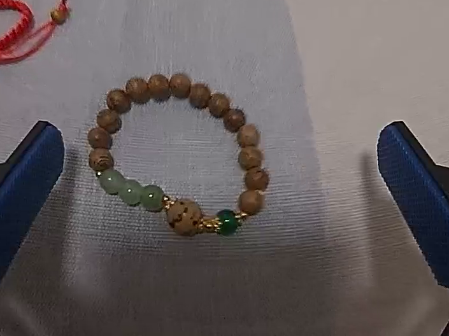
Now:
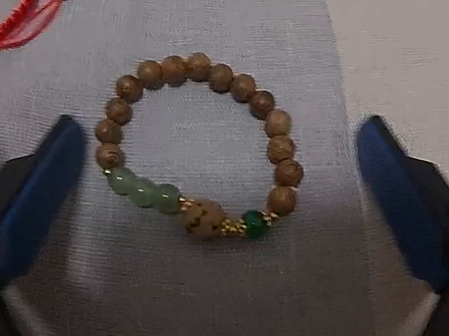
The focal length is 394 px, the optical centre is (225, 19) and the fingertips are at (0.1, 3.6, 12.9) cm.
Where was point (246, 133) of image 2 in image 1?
[220, 143]
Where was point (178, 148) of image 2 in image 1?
[162, 155]
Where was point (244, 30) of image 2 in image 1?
[221, 53]
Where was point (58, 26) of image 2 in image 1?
[54, 46]
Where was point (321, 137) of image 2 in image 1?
[286, 149]
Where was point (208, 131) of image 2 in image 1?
[188, 141]
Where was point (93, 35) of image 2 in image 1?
[85, 54]
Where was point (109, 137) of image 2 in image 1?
[100, 143]
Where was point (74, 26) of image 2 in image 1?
[68, 46]
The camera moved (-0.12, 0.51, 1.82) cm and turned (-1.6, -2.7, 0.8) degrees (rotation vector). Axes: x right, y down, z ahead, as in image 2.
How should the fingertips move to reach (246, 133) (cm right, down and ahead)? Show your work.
Same point in image 1: (220, 143)
Lens distortion: small
With the camera's turn undone = (220, 143) rotated by (1.6, 2.7, -0.8) degrees = (240, 131)
Parallax in x = 240 − 246 = -6 px, too small to triangulate
Depth ≈ 11.5 cm
Right of the camera = (x − centre x) × depth ÷ focal length = (246 − 225) × 11.5 ÷ 394 = 0.6 cm
Down from the camera = (y − centre y) × depth ÷ focal length = (133 − 19) × 11.5 ÷ 394 = 3.3 cm
From the fingertips = (right, down, depth) − fingertips = (0.6, 3.3, 11.5) − (0.1, 3.6, 12.9) = (0.5, -0.3, -1.4) cm
Is that point where the fingertips would close? yes
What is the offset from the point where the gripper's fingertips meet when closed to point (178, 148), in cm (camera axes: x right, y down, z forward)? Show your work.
Same point in image 1: (162, 155)
Lens distortion: small
With the camera's turn undone = (162, 155) rotated by (1.6, 2.7, -0.8) degrees = (183, 143)
Parallax in x = 183 − 178 = 5 px, too small to triangulate
Depth ≈ 11.1 cm
Right of the camera ≈ -1.4 cm
Down from the camera ≈ 3.8 cm
From the fingertips = (right, down, depth) − fingertips = (-1.4, 3.8, 11.1) − (0.1, 3.6, 12.9) = (-1.5, 0.2, -1.8) cm
Is that point where the fingertips would close? yes
